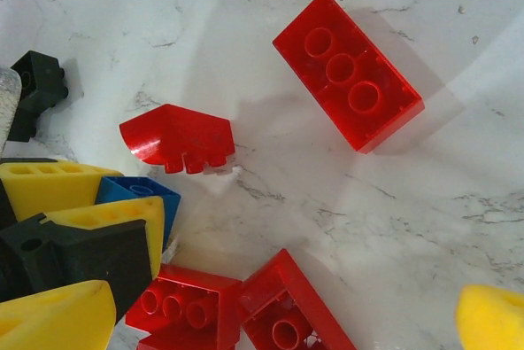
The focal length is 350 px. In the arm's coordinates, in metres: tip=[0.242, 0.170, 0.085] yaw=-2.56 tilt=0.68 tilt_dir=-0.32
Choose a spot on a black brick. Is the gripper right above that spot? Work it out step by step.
Black brick: at (35, 84)
Where the gripper would land: (358, 258)
Offset right in the image ≈ -0.213 m
Offset up in the image ≈ 0.104 m
Image right, in the arm's axes = (cos(yaw), sin(yaw)) = (cos(-2.56), sin(-2.56)) = (-0.836, -0.549)
Image up, in the arm's axes = (-sin(yaw), cos(yaw)) = (0.549, -0.836)
Move = offset right * image right + offset up * image up = -0.213 * (-0.836, -0.549) + 0.104 * (0.549, -0.836) = (0.235, 0.030) m
Target = tip + move = (0.242, 0.170) + (0.235, 0.030) = (0.477, 0.200) m
Distance to move = sqrt(0.235^2 + 0.030^2) = 0.237 m
Lined up (within 0.02 m)? 0.237 >= 0.02, so no
